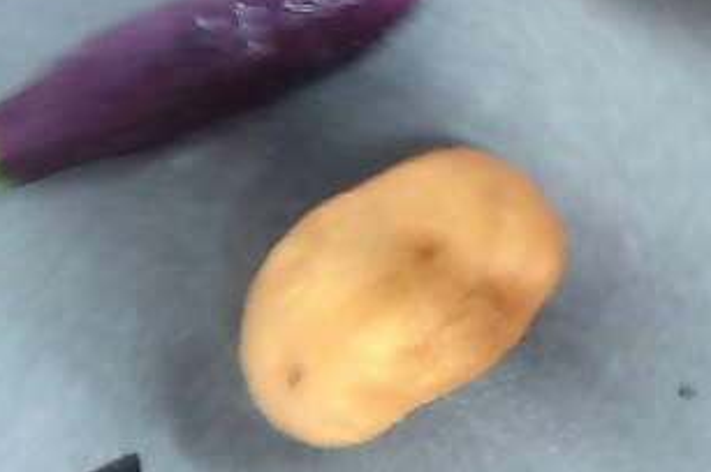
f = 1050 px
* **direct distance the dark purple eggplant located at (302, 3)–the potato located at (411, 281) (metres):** 0.098
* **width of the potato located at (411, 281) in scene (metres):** 0.060
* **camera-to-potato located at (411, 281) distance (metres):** 0.264
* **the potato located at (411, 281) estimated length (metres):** 0.094
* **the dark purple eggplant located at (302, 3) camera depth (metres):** 0.308
